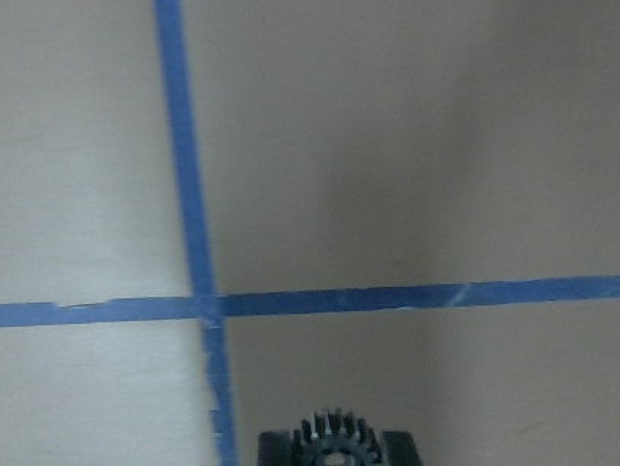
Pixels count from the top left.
depth reading for the point at (x=105, y=240) (mm) ... 269
depth reading for the point at (x=533, y=341) (mm) ... 281
depth reading for the point at (x=27, y=7) (mm) ... 248
depth reading for the point at (x=395, y=169) (mm) ... 264
